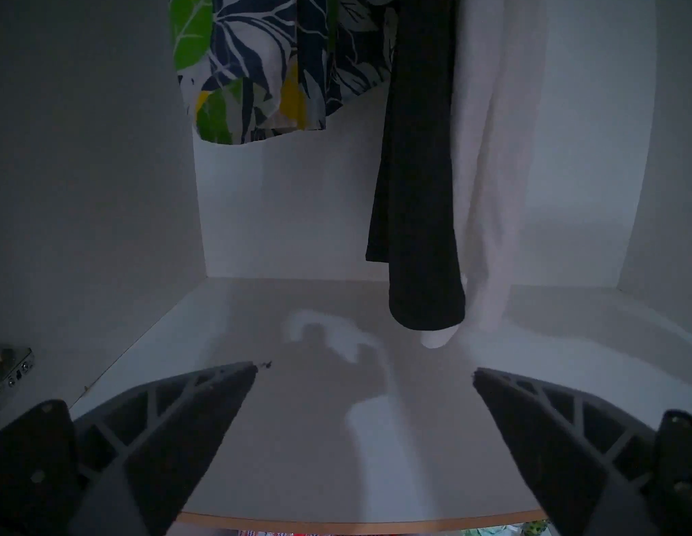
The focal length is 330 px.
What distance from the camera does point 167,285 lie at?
60.6cm

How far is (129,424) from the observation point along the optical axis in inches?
2.86

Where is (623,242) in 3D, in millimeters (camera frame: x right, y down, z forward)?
(676, -67, 708)

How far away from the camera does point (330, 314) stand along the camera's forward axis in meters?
0.613

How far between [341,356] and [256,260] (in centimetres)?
36.4

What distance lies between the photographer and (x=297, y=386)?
0.419 metres

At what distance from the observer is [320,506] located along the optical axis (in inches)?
10.49

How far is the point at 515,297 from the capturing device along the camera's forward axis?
0.677 m

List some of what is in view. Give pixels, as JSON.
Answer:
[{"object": "black hem", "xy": [422, 270]}]

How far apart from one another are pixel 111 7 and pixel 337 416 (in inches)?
24.88

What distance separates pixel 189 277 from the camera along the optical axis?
685 mm

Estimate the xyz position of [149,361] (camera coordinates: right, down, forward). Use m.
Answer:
(-0.289, 0.135, 0.462)

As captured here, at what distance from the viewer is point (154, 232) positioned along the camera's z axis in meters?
0.564

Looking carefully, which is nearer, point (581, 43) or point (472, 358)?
point (472, 358)

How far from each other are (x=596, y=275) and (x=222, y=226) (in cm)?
89.7

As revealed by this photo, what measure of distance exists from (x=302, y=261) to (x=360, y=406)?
423 mm

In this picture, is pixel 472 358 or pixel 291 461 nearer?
pixel 291 461

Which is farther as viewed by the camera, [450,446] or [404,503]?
[450,446]
